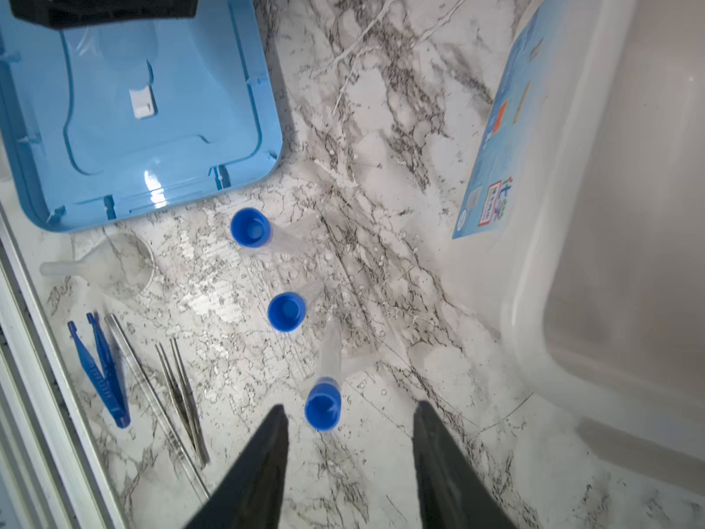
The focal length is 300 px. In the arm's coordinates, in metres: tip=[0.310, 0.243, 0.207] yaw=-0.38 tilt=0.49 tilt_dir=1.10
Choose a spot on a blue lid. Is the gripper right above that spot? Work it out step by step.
Blue lid: pixel (324, 397)
Going straight down, the gripper lands at: (333, 314)
Offset right in the image ≈ -0.007 m
Offset up in the image ≈ -0.008 m
Image right, in the arm's axes = (cos(yaw), sin(yaw)) = (cos(-0.38), sin(-0.38)) = (0.929, -0.371)
Image up, in the arm's axes = (-sin(yaw), cos(yaw)) = (0.371, 0.929)
Move = offset right × image right + offset up × image up = -0.007 × (0.929, -0.371) + (-0.008) × (0.371, 0.929) = (-0.009, -0.005) m
New position = tip + move = (0.310, 0.243) + (-0.009, -0.005) = (0.301, 0.238) m
Distance to move = √((-0.009)² + (-0.005)²) = 0.010 m
Lined up (within 0.02 m)? 0.010 < 0.02, so yes
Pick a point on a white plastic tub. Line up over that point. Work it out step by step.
White plastic tub: pixel (623, 278)
Going straight down, the gripper lands at: (333, 314)
Offset right in the image ≈ 0.285 m
Offset up in the image ≈ 0.030 m
Image right, in the arm's axes = (cos(yaw), sin(yaw)) = (cos(-0.38), sin(-0.38)) = (0.929, -0.371)
Image up, in the arm's axes = (-sin(yaw), cos(yaw)) = (0.371, 0.929)
Move = offset right × image right + offset up × image up = 0.285 × (0.929, -0.371) + 0.030 × (0.371, 0.929) = (0.276, -0.078) m
New position = tip + move = (0.310, 0.243) + (0.276, -0.078) = (0.586, 0.165) m
Distance to move = √(0.276² + (-0.078)²) = 0.287 m
Lined up before the move (within 0.02 m)? 0.287 ≥ 0.02, so no
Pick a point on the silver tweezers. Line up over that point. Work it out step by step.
Silver tweezers: pixel (179, 384)
Going straight down, the gripper lands at: (333, 314)
Offset right in the image ≈ -0.147 m
Offset up in the image ≈ -0.062 m
Image right, in the arm's axes = (cos(yaw), sin(yaw)) = (cos(-0.38), sin(-0.38)) = (0.929, -0.371)
Image up, in the arm's axes = (-sin(yaw), cos(yaw)) = (0.371, 0.929)
Move = offset right × image right + offset up × image up = -0.147 × (0.929, -0.371) + (-0.062) × (0.371, 0.929) = (-0.160, -0.003) m
New position = tip + move = (0.310, 0.243) + (-0.160, -0.003) = (0.150, 0.240) m
Distance to move = √((-0.160)² + (-0.003)²) = 0.160 m
Lined up before the move (within 0.02 m)? 0.160 ≥ 0.02, so no
